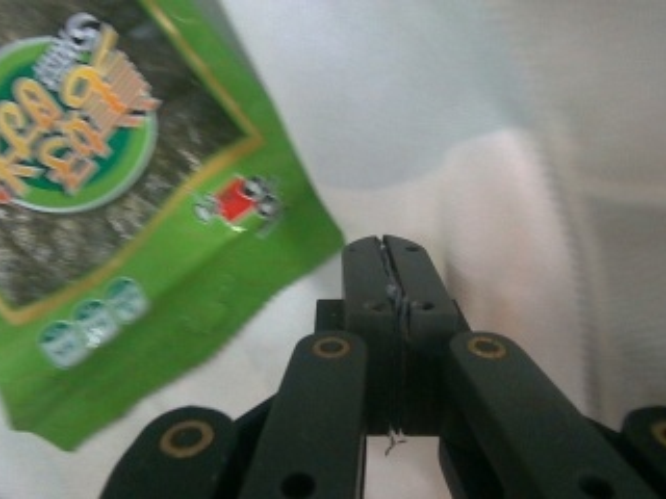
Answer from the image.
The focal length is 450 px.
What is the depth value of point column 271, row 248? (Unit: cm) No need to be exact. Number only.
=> 14
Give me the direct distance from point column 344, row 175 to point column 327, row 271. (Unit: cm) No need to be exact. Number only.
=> 3
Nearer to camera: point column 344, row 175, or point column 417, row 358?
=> point column 417, row 358
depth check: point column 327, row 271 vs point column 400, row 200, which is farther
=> point column 327, row 271
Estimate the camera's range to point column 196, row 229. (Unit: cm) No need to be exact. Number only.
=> 13
